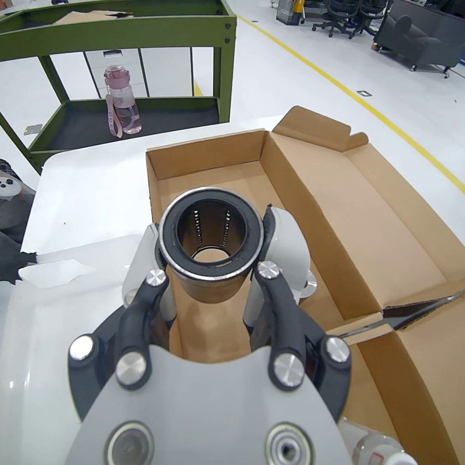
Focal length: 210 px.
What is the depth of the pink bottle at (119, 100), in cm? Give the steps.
True size ≈ 9.0 cm
Edge pixels: (107, 103), (133, 97)
Size in the image = √((133 − 107)² + (103 − 97)²) = 27 px
Distance = focal length × true size / size in the image = 210 × 9.0 / 27 = 70.0 cm
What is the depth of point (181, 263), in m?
0.100
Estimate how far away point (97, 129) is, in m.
0.801
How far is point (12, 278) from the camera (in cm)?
21.6
